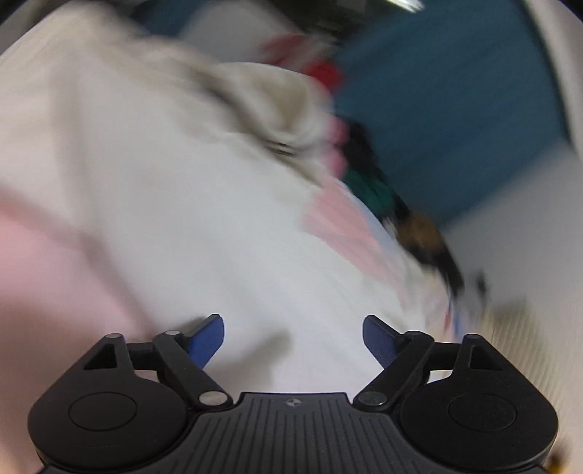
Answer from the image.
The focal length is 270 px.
Point (290, 62) and point (451, 228): which of them is farther from the lens? point (451, 228)
Distance from point (451, 228) to point (290, 62) (meters)? 1.92 m
Find the distance between point (435, 237) and the camera. Answer in meters. 1.78 m
From point (457, 135), how far is point (243, 24) (meters)? 1.65 m
